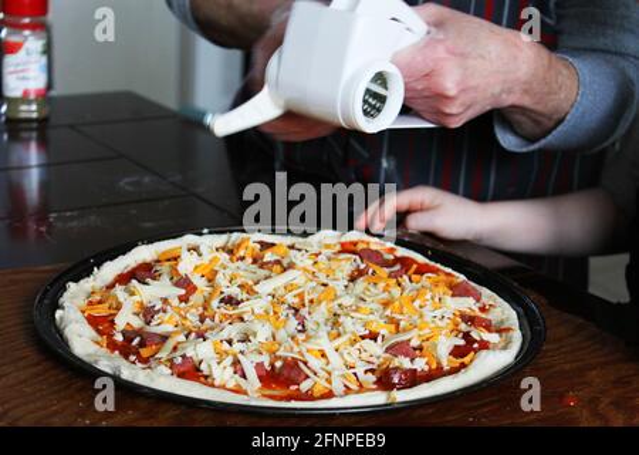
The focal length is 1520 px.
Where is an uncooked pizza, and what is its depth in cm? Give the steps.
Pixel: (290, 322)
Edge pixels: (60, 309), (520, 334)
Size in the image = sqrt((520 - 60)**2 + (334 - 309)**2) = 461 px
Real size ~ 29.3 cm
Depth = focal length * real size / size in the image = 1520 * 29.3 / 461 = 96.6 cm
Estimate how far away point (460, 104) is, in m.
1.100
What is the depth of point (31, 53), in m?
1.424
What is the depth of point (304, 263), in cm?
103.9
